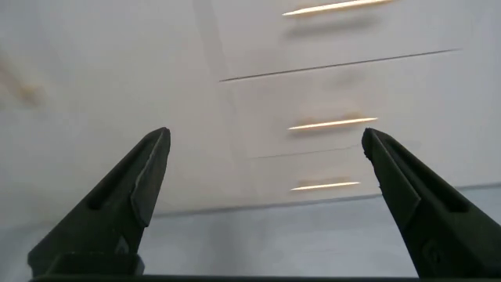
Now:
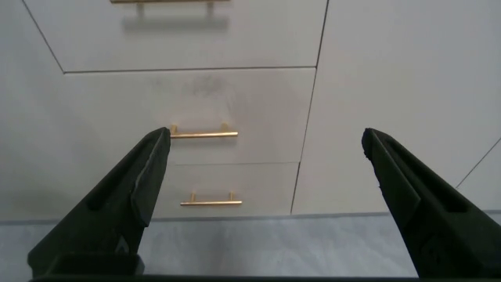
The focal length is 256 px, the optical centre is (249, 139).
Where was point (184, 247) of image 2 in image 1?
[296, 228]
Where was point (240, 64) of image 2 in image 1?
[380, 56]
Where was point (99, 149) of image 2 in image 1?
[236, 146]
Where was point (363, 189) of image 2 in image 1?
[463, 161]
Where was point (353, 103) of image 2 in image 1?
[473, 78]
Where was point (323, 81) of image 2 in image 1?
[450, 62]
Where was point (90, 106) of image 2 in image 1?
[240, 108]
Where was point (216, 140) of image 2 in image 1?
[340, 127]
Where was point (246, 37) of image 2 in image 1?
[391, 32]
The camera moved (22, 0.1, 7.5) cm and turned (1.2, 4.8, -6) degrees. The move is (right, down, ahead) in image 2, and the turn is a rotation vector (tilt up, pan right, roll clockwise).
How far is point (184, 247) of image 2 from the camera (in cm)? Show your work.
In image 1: (296, 228)
Lens distortion: small
With the camera's turn undone = (296, 228) rotated by (-1.2, -4.8, 6) degrees = (265, 236)
Disparity in x = 265 - 184 = 81 px
Pixels from centre = 265 - 249 = 16 px
Depth = (focal length * move right - pixels from centre * move ahead) / disparity = (256 * 22 - 16 * 7.5) / 81 = (5632 - 120) / 81 = 5512 / 81 = 68.0 cm
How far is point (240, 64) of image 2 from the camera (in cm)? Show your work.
In image 1: (380, 56)
Lens distortion: small
With the camera's turn undone = (380, 56) rotated by (-1.2, -4.8, 6) degrees = (361, 77)
Disparity in x = 361 - 240 = 121 px
Pixels from centre = 361 - 249 = 112 px
Depth = (focal length * move right - pixels from centre * move ahead) / disparity = (256 * 22 - 112 * 7.5) / 121 = (5632 - 840) / 121 = 4792 / 121 = 39.6 cm
